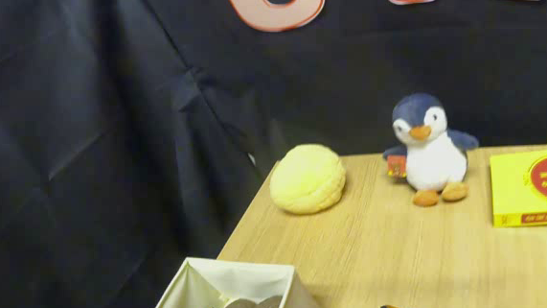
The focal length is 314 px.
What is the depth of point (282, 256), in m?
0.61
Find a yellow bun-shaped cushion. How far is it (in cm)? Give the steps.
Location: (308, 179)
Edges: (269, 179), (345, 179)
Size in the image = 345 - 269 = 76 px
True size ≈ 16.2 cm
Depth = focal length · true size / size in the image = 314 · 16.2 / 76 = 66.9 cm
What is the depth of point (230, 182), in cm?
111.0
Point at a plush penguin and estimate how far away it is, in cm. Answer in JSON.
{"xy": [430, 151], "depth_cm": 54.0}
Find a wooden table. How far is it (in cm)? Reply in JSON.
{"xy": [515, 290], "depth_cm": 36.5}
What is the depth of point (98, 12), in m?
0.66
